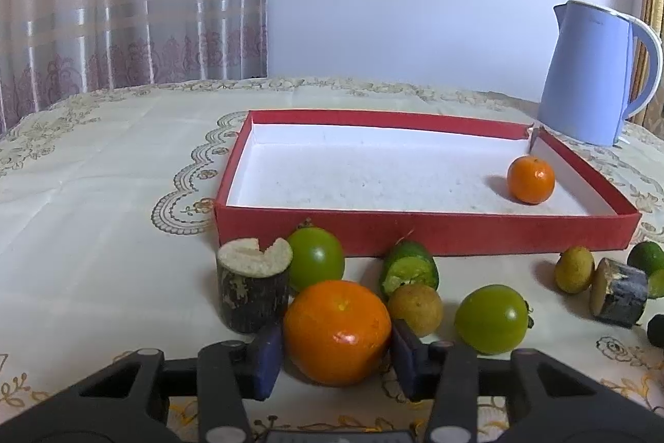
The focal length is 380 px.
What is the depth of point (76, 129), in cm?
40.4
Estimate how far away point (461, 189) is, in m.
0.305
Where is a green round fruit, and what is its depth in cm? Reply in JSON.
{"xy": [493, 317], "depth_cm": 15.4}
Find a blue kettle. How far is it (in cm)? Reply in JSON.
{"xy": [585, 101], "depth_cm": 48.0}
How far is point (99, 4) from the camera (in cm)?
65.6
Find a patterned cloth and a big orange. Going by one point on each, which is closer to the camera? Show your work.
Patterned cloth: pixel (76, 240), depth ≈ 21.6 cm
Big orange: pixel (336, 324), depth ≈ 13.2 cm
Comparison: 13.2 < 21.6
Closer: big orange
